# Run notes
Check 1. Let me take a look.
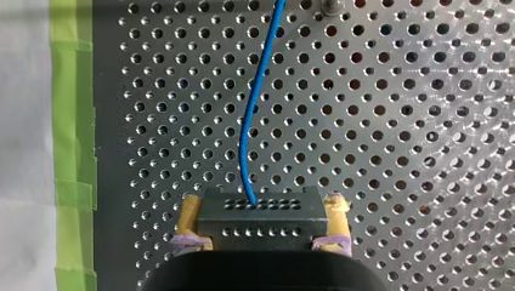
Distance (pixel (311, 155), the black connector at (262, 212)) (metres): 0.192
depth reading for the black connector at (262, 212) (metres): 0.109
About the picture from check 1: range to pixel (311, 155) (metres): 0.296
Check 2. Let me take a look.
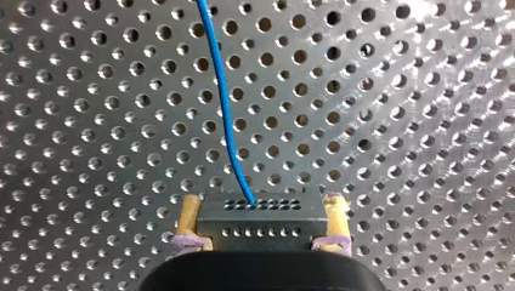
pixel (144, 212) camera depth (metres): 0.246
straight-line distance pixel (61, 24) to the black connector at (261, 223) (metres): 0.186
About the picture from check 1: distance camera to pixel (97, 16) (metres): 0.301
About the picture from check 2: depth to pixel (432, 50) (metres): 0.212
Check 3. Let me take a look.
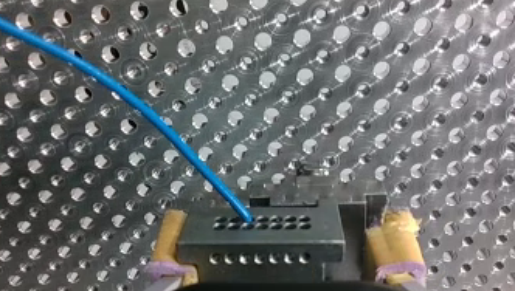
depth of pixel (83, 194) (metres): 0.335
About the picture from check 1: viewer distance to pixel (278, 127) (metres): 0.298
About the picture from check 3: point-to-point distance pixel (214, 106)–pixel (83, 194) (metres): 0.118
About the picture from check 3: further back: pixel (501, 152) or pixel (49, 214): pixel (49, 214)
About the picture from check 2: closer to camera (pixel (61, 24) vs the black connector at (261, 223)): black connector at (261, 223)
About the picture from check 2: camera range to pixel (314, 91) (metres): 0.220
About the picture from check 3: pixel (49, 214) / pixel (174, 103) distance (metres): 0.128
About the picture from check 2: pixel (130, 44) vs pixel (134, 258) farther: pixel (134, 258)
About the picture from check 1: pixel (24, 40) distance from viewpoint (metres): 0.317
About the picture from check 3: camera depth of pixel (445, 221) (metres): 0.311
